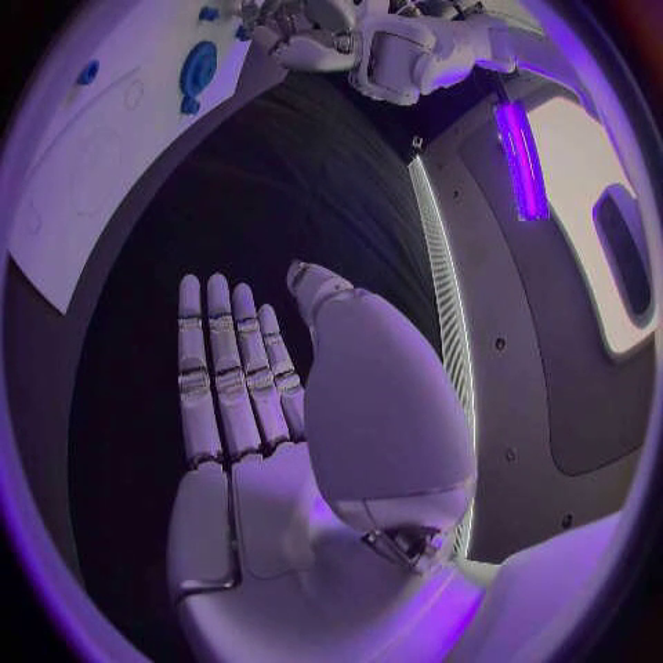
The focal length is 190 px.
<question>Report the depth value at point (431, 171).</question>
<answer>175 cm</answer>
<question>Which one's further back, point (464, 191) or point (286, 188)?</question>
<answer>Point (464, 191)</answer>
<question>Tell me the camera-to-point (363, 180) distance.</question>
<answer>107 cm</answer>
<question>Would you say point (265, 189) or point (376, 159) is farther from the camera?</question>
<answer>Point (376, 159)</answer>
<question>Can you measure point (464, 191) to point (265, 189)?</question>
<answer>187 cm</answer>
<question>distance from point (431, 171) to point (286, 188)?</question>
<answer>210 cm</answer>
